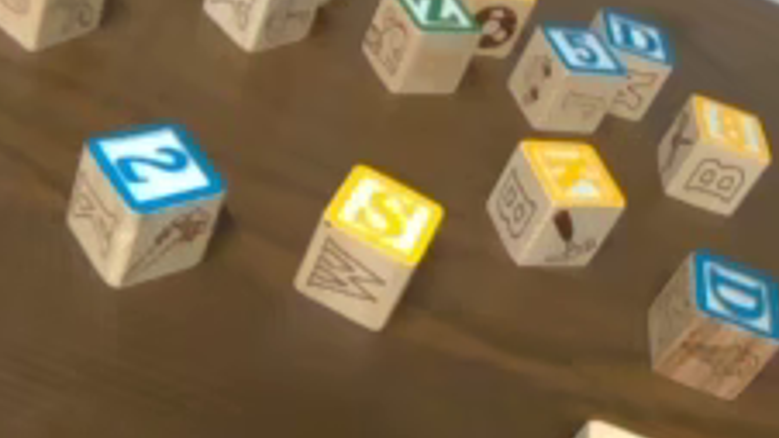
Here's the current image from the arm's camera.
<question>Is this statement false or true: the pale-sided cube at (149, 181) is not to the left of the yellow-faced cube at (380, 222)?</question>
<answer>false</answer>
<question>After rotating the picture half a turn, is the yellow-faced cube at (380, 222) on the left or right of the pale-sided cube at (149, 181)?</question>
<answer>left</answer>
